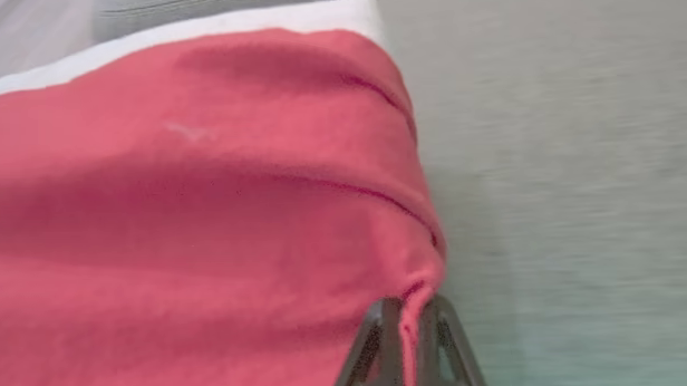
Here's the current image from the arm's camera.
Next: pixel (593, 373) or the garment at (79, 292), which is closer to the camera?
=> Pixel (593, 373).
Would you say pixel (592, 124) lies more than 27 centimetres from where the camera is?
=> No.
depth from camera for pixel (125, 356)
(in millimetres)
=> 124 millimetres.
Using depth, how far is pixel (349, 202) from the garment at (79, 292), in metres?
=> 0.067 metres.
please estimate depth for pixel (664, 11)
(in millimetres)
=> 201 millimetres.
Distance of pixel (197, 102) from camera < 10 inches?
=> Yes.
